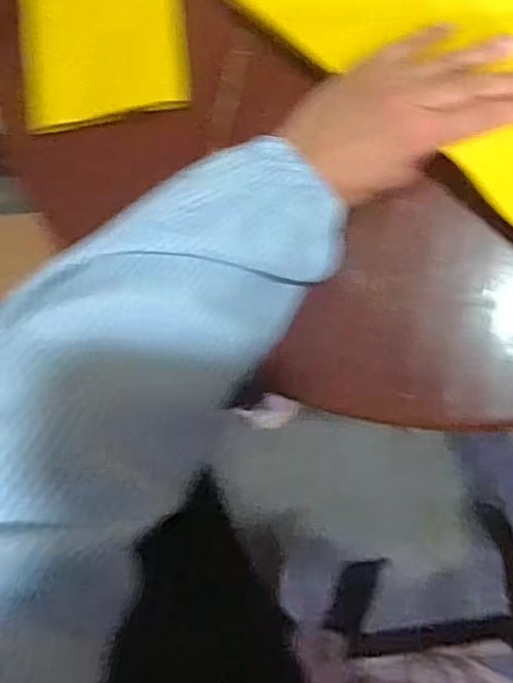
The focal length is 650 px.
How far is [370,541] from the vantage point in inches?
37.54

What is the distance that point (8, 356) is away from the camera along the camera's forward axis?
0.909 ft

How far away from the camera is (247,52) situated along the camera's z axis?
0.454 m

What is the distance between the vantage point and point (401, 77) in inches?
14.34

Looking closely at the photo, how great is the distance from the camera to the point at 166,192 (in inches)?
13.42

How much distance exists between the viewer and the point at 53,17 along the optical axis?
1.600 ft

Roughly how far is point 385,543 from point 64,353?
2.477 ft

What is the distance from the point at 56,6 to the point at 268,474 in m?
0.675

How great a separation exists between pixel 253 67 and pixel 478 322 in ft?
0.801

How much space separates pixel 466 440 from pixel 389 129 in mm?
636

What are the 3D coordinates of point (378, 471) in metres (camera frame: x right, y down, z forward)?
(0.175, 0.165, 0.955)

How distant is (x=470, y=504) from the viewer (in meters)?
0.908

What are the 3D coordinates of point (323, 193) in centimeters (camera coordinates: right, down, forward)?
(3.9, -8.7, 37.1)

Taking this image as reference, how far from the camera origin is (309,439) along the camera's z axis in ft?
3.196

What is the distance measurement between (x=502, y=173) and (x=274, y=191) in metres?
0.149

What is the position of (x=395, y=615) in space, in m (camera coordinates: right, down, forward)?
(0.189, 0.335, 0.935)

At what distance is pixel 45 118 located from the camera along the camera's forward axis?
48.6 centimetres
